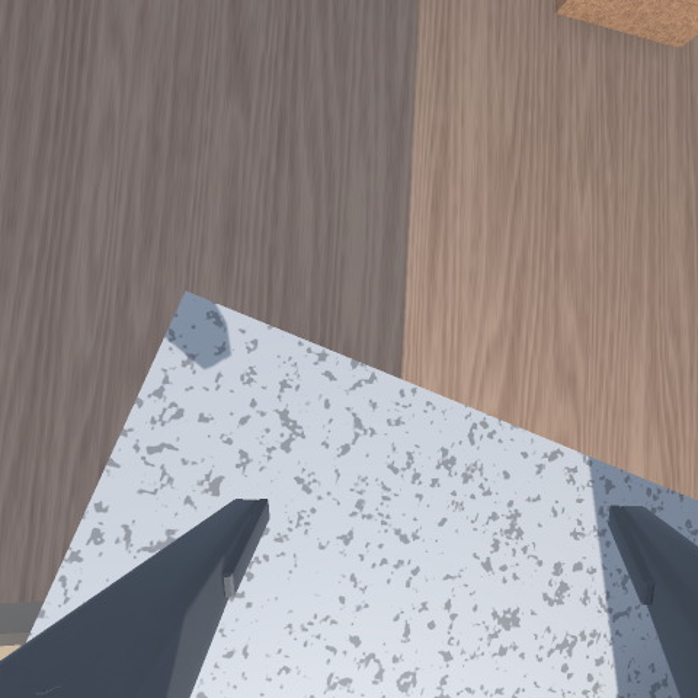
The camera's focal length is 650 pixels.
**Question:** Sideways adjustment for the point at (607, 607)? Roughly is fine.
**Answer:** 2 inches to the right

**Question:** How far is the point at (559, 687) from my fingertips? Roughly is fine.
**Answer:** about 3 inches

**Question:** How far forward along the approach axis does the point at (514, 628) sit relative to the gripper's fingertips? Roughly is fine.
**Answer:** about 1 inch

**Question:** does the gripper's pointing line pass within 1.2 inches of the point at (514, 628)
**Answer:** no

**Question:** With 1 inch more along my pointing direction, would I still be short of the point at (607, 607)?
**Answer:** yes

